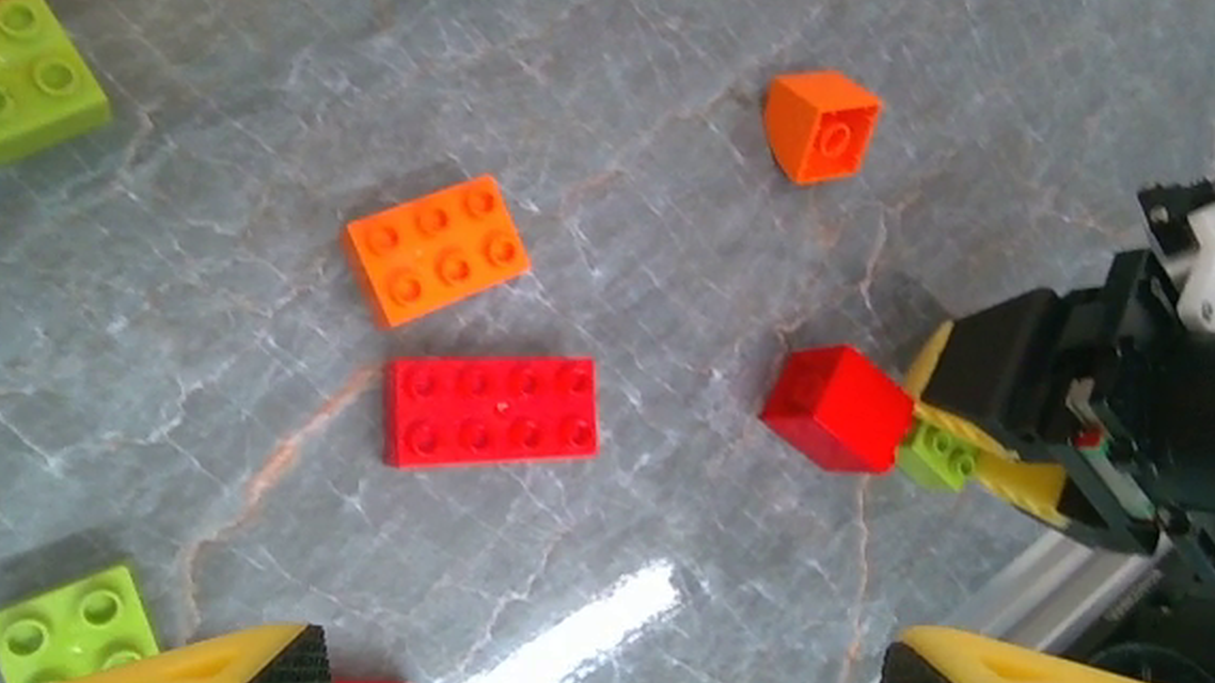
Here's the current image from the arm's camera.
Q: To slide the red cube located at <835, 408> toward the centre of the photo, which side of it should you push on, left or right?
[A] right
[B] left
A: [A]
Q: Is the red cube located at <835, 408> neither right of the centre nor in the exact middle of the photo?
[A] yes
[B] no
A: [B]
